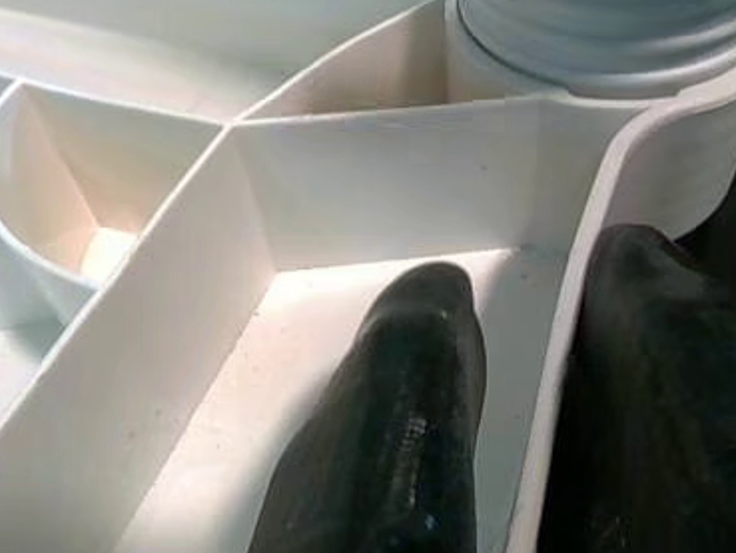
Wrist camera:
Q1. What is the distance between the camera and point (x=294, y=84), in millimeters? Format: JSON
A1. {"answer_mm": 132}

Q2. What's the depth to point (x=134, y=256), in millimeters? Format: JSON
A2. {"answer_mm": 110}

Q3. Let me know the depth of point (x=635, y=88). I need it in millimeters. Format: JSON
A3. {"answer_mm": 102}

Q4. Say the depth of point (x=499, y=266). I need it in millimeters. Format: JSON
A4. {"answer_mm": 130}

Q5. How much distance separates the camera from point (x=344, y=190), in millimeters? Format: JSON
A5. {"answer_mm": 130}

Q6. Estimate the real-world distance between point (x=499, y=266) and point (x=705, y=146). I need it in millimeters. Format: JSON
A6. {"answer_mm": 37}

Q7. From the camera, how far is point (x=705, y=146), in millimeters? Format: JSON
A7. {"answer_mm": 117}

